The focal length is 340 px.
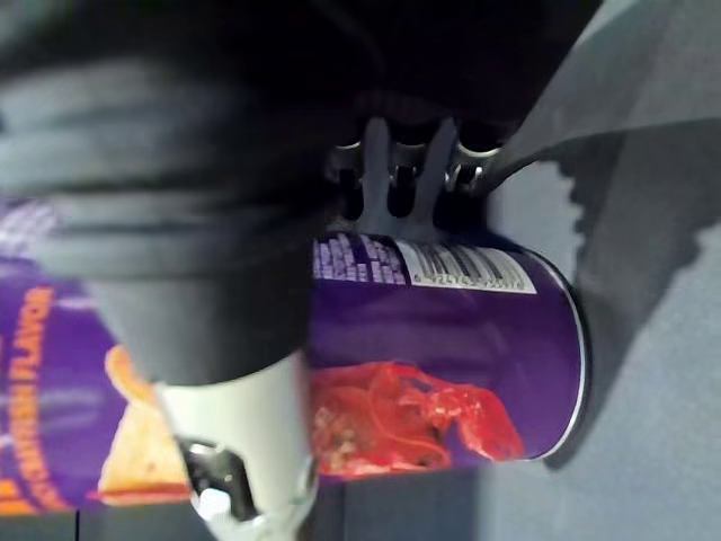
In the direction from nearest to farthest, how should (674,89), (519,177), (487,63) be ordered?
(487,63), (674,89), (519,177)

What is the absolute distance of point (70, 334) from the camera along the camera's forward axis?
8.0cm

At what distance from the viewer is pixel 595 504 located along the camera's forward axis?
11.4 centimetres

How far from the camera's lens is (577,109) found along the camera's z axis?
12.1cm

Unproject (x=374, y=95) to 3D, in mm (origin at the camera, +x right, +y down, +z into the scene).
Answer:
(5, -39, 71)

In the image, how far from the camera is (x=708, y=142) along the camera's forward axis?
8.9 cm

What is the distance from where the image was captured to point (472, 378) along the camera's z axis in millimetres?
102

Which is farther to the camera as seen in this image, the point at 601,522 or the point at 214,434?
the point at 601,522

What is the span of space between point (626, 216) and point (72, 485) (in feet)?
0.56

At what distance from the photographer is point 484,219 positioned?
0.16 m

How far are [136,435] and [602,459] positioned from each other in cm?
14.0

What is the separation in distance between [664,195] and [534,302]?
46mm

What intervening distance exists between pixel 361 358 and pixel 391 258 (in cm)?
3.4

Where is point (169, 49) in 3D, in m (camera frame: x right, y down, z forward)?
(-0.021, -0.027, 0.039)

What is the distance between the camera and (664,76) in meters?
0.10

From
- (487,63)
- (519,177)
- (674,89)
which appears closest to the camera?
(487,63)

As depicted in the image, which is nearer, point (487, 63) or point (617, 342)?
point (487, 63)

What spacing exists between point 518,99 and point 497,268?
0.06m

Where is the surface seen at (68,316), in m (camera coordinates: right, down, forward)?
(-0.068, 0.008, 0.081)

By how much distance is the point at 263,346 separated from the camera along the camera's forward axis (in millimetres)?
63

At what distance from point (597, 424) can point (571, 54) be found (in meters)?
0.13

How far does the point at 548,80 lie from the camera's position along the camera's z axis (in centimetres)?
7.6

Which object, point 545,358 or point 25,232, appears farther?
point 545,358
